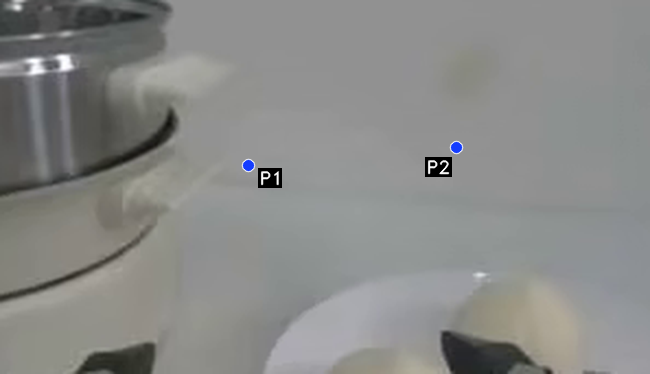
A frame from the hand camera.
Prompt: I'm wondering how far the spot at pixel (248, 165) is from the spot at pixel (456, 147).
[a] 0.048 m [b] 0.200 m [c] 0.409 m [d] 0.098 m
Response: [b] 0.200 m

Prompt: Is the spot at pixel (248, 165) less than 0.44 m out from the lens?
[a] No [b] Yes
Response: [a] No

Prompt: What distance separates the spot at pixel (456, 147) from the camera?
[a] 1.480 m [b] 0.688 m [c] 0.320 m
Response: [b] 0.688 m

